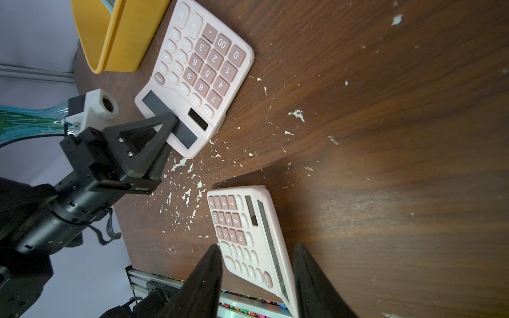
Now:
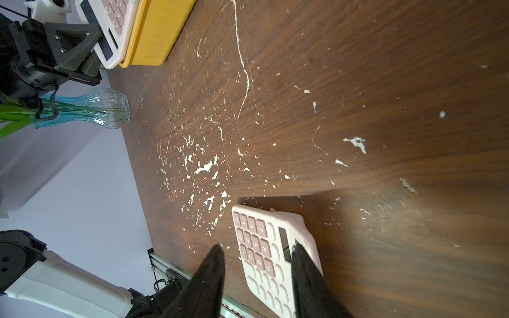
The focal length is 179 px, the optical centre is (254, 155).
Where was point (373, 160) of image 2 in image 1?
[309, 125]
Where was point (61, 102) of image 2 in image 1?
[25, 114]
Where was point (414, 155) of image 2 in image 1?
[334, 116]
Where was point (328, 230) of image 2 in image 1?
[285, 193]
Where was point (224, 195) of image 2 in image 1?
[200, 185]
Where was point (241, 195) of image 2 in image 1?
[214, 181]
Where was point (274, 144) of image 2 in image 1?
[238, 127]
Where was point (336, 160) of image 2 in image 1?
[285, 132]
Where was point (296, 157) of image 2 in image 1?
[256, 135]
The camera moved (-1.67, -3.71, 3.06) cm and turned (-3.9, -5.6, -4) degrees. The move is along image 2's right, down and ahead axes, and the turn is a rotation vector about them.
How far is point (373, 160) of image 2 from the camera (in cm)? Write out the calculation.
Same point in image 1: (309, 125)
Lens distortion: small
With the camera's turn undone = (309, 125) rotated by (3.9, 5.6, 4) degrees = (332, 116)
Parallax in y = 116 - 160 = -44 px
Pixels from centre = 116 - 155 = -39 px
Depth = (focal length * move down - pixels from centre * move ahead) / parallax = (179 * (-3.71) - (-39) * 3.06) / (-44) = (-664.09 - (-119.34)) / (-44) = -544.75 / (-44) = 12.4 cm
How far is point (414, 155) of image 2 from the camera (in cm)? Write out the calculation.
Same point in image 1: (334, 116)
Lens distortion: small
With the camera's turn undone = (334, 116) rotated by (3.9, 5.6, 4) degrees = (361, 107)
Parallax in x = 361 - 414 = -53 px
Pixels from centre = 361 - 254 = 107 px
Depth = (focal length * move right - pixels from centre * move ahead) / parallax = (179 * (-1.67) - 107 * 3.06) / (-53) = (-298.93 - 327.42) / (-53) = -626.35 / (-53) = 11.8 cm
